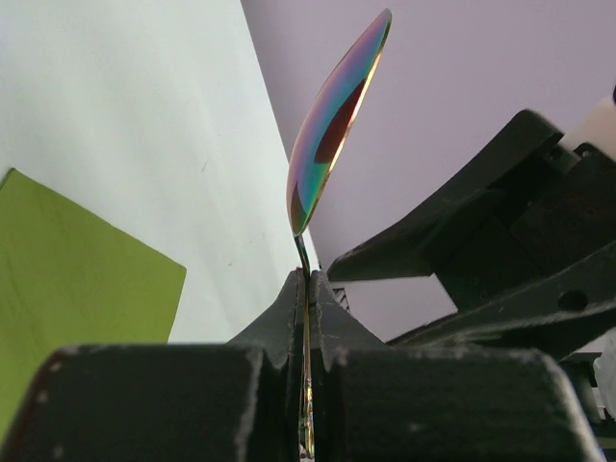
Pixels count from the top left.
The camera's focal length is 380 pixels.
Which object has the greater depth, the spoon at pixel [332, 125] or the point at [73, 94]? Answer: Probably the point at [73, 94].
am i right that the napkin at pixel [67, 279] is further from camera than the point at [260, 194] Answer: Nope.
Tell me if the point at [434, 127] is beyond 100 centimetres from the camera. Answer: Nope.
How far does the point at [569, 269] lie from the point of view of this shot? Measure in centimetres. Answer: Around 14.3 centimetres.
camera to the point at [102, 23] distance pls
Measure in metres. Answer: Maybe 0.399 metres.
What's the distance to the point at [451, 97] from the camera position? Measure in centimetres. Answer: I'd estimate 66.9 centimetres.
